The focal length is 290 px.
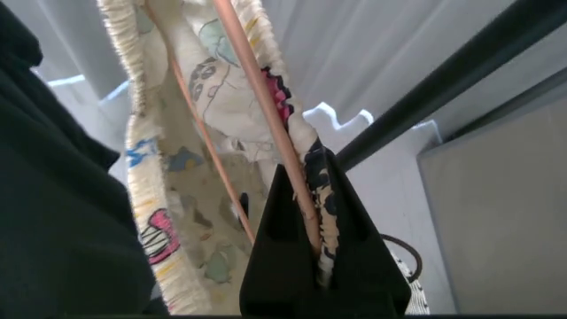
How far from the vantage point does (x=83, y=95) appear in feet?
3.496

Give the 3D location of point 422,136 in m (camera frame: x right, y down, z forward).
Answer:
(0.722, -0.122, 1.469)

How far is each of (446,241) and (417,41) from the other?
85.8 cm

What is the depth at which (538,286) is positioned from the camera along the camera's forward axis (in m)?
0.916

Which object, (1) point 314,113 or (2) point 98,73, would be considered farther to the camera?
(1) point 314,113

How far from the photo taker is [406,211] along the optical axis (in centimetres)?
130.2

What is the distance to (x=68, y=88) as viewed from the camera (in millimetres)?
1058

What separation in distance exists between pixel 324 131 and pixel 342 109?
130 mm

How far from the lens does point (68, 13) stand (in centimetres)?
75.5

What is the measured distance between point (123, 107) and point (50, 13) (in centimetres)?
38.5

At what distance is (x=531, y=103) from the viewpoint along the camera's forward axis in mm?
1009

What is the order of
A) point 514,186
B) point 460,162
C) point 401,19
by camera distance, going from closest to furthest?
1. point 401,19
2. point 514,186
3. point 460,162

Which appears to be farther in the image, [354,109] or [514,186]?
[354,109]

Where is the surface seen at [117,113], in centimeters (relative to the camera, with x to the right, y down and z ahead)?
(-63.3, -17.5, 107.7)

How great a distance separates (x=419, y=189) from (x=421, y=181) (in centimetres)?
4.5

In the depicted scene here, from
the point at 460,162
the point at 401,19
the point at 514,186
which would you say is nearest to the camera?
the point at 401,19

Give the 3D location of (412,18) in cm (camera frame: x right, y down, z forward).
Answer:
(38.2, -41.7, 83.1)

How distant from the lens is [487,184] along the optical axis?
1.096 m

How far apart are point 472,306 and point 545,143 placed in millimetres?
664

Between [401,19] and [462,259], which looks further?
[462,259]

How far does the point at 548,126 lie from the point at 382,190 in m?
0.622

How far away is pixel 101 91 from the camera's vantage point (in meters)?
1.059

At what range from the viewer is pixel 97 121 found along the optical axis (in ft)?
3.449
